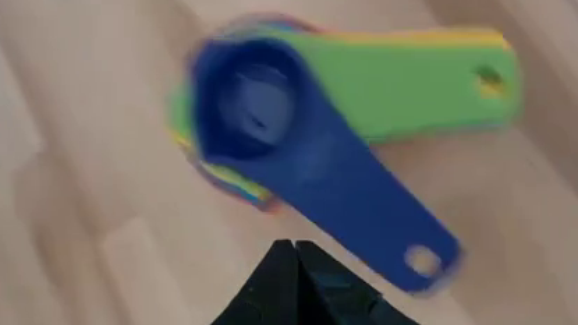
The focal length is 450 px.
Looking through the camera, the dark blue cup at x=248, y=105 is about 0.196 meters away.
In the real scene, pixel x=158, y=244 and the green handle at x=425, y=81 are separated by 0.187 meters, point to point.
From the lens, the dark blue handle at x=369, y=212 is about 0.178 meters away.
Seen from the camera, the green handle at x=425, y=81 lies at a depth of 0.174 meters.
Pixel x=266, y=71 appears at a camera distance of 0.189 meters.
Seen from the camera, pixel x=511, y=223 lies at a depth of 0.220 meters.
